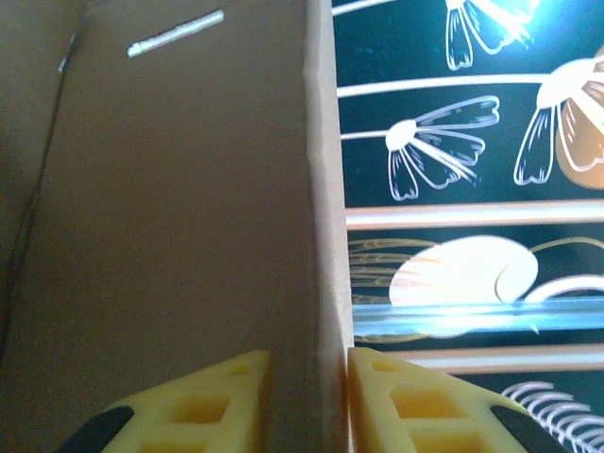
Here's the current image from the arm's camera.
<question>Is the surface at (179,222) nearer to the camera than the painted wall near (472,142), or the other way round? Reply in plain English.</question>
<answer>Between the painted wall near (472,142) and the surface at (179,222), the one more in the foreground is the surface at (179,222).</answer>
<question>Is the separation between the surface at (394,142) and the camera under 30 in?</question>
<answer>yes</answer>
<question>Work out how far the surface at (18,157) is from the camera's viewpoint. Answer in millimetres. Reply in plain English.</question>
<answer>Along the camera's viewing axis, the surface at (18,157) is 177 mm out.</answer>
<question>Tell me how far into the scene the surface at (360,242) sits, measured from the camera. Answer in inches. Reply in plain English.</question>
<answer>From the viewpoint of this photo, the surface at (360,242) is 22.3 in away.</answer>
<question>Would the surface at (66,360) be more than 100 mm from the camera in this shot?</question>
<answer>yes</answer>
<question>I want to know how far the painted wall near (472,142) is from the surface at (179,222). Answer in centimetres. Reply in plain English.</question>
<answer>The real-world distance between the painted wall near (472,142) and the surface at (179,222) is approximately 38.8 cm.</answer>
